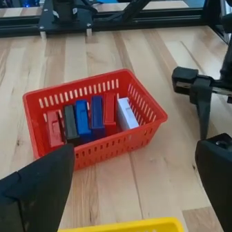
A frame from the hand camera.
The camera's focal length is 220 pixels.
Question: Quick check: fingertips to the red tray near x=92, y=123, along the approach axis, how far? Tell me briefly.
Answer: Estimated 16.3 cm.

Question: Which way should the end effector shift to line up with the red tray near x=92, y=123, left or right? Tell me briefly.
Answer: Left, no doubt.

